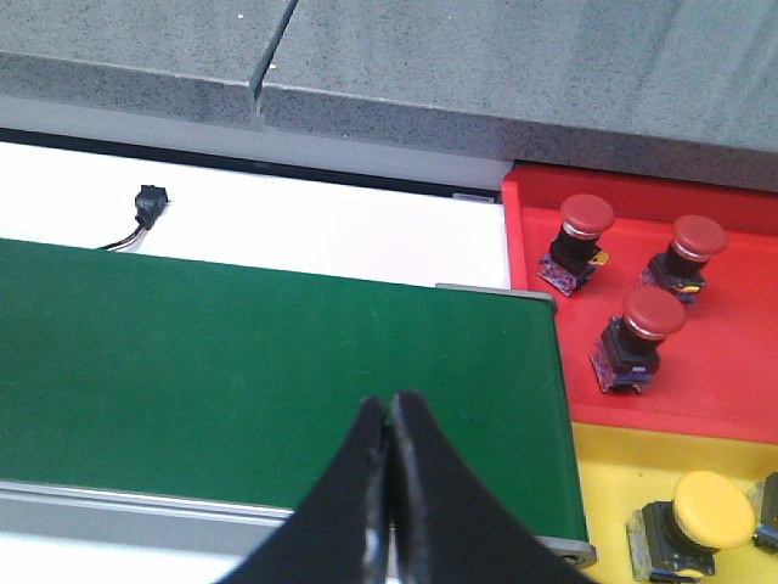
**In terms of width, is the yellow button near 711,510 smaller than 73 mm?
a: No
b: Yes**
b

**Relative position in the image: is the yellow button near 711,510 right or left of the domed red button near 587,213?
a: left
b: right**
b

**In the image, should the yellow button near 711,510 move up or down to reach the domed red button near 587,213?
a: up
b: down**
a

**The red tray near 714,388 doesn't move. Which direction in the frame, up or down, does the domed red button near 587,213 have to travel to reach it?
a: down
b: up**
a

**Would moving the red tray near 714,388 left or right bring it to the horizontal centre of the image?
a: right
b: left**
b

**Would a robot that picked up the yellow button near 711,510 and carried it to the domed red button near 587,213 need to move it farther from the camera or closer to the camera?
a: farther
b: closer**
a

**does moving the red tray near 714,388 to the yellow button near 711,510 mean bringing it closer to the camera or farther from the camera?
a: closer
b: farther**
a

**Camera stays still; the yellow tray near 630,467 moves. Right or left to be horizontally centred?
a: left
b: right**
a

